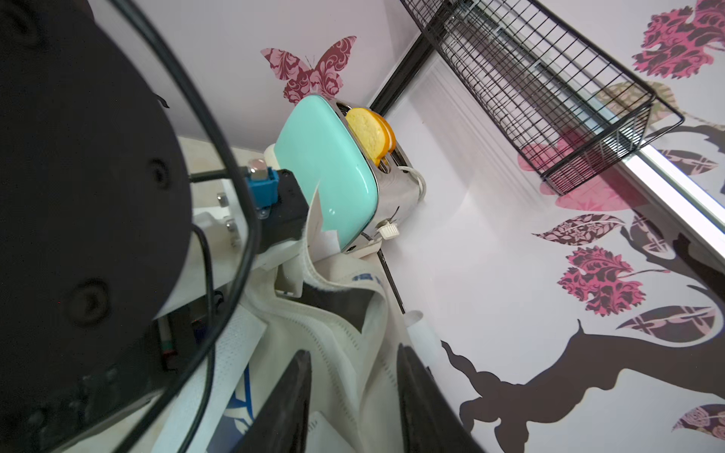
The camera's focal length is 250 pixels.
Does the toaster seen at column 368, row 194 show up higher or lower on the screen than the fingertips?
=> higher
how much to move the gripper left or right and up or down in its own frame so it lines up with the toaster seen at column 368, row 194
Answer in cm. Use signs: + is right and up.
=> (1.9, -5.1)
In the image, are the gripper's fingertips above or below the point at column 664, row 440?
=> above
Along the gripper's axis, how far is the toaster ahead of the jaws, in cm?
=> 29.1
